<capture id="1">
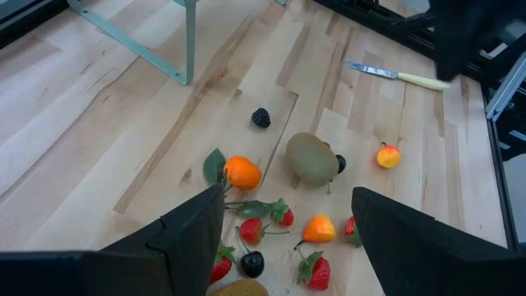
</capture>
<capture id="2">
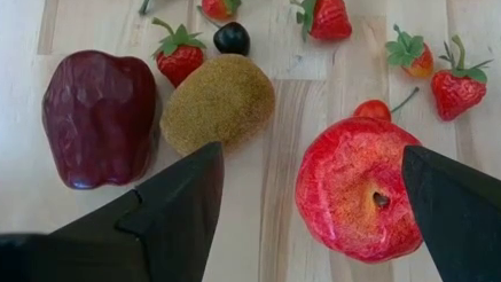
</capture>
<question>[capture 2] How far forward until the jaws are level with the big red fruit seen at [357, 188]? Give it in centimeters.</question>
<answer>6.0 cm ahead.</answer>
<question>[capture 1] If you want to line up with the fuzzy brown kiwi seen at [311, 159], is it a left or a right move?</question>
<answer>Right.</answer>
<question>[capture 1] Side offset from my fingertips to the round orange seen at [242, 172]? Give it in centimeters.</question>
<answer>Around 3.5 cm left.</answer>
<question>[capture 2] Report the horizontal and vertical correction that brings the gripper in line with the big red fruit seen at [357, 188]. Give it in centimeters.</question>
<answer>Shift 2.7 cm right and 5.1 cm down.</answer>
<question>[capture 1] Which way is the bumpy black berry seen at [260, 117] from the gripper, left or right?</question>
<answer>Going by the photo, left.</answer>
